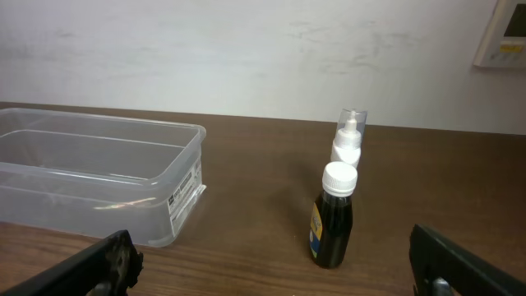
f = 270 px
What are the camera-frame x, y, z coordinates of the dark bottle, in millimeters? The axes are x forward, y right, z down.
(251, 67, 69)
